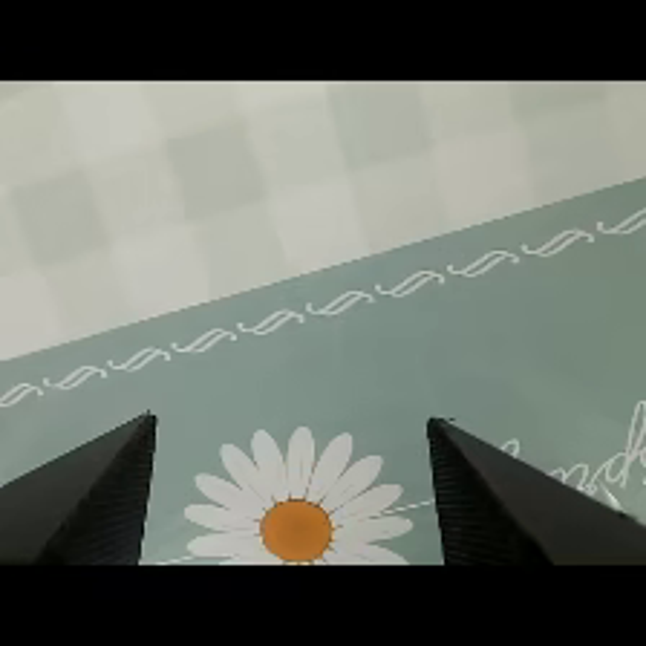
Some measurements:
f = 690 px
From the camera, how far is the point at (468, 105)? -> approx. 31.1cm
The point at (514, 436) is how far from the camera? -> approx. 34.9cm
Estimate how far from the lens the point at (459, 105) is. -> approx. 31.1cm
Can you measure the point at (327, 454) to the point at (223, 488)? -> approx. 5.8cm
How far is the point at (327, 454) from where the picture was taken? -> approx. 35.6cm
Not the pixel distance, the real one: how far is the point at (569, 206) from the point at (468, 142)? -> approx. 5.6cm
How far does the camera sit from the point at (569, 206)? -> approx. 32.0cm
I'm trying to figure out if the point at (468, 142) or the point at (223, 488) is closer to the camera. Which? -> the point at (468, 142)
